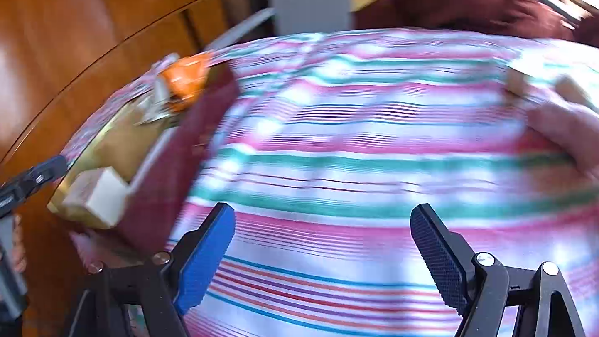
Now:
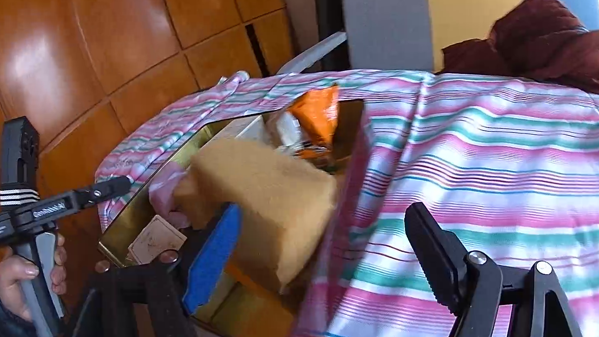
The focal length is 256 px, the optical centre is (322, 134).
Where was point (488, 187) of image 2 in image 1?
[326, 119]
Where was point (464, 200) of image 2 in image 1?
[297, 132]
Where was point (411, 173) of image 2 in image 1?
[254, 112]
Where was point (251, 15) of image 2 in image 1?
[186, 1]
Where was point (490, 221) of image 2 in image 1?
[316, 148]
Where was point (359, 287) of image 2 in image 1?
[193, 202]
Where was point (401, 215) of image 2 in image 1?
[235, 145]
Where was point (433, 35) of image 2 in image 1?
[354, 2]
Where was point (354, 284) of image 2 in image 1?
[191, 199]
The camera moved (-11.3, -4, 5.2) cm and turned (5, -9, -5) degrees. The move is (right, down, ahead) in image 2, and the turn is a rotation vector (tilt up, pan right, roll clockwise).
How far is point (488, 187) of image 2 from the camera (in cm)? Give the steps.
Same point in image 1: (326, 119)
Lens distortion: too large to triangulate
Depth: about 20.1 cm
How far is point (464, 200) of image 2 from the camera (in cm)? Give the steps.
Same point in image 1: (297, 132)
Lens distortion: too large to triangulate
Depth: about 19.7 cm
